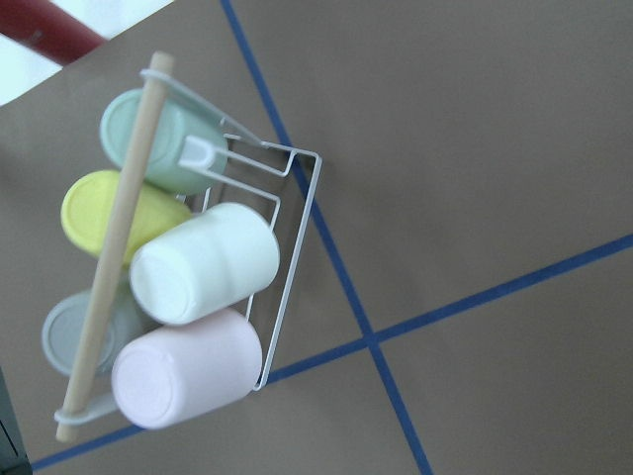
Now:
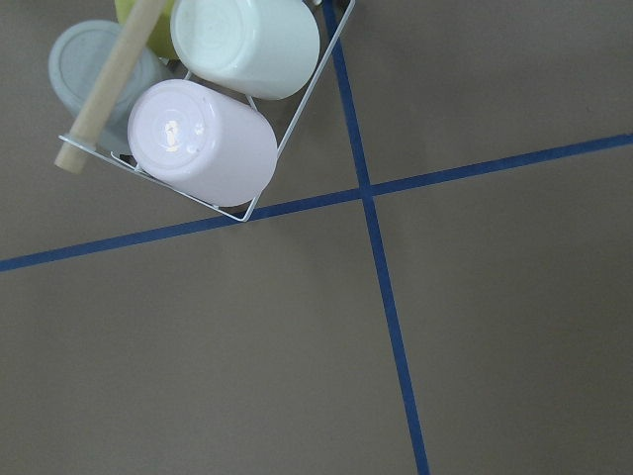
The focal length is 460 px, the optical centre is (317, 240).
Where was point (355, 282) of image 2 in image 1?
[378, 433]
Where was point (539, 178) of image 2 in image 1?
[548, 297]
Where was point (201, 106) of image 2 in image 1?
[162, 363]
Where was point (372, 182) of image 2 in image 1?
[375, 329]
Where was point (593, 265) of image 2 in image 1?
out of view
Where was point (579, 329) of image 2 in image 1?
[632, 456]
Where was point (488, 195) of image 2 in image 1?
[496, 324]
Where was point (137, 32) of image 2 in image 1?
[100, 312]
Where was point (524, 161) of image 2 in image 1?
[528, 282]
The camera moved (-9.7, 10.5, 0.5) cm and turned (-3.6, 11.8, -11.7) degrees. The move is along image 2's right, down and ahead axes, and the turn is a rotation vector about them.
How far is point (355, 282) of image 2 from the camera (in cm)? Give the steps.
Match in image 1: (378, 433)
Lens distortion: small
With the camera's turn undone = (378, 433) rotated by (3.6, -11.8, 11.7) degrees = (247, 399)
Disparity in y = 399 − 282 = 117 px
Pixels from centre = 399 − 240 = 159 px
Depth = (focal length × move down − pixels from centre × move ahead) ÷ disparity = (460 × 10.5 − 159 × 0.5) ÷ 117 = (4830 − 79.5) ÷ 117 = 4750.5 ÷ 117 = 40.6 cm
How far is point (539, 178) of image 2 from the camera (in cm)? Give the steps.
Match in image 1: (548, 297)
Lens distortion: small
With the camera's turn undone = (548, 297) rotated by (3.6, -11.8, 11.7) degrees = (427, 298)
Disparity in y = 298 − 178 = 120 px
Pixels from centre = 298 − 240 = 58 px
Depth = (focal length × move down − pixels from centre × move ahead) ÷ disparity = (460 × 10.5 − 58 × 0.5) ÷ 120 = (4830 − 29) ÷ 120 = 4801 ÷ 120 = 40.0 cm
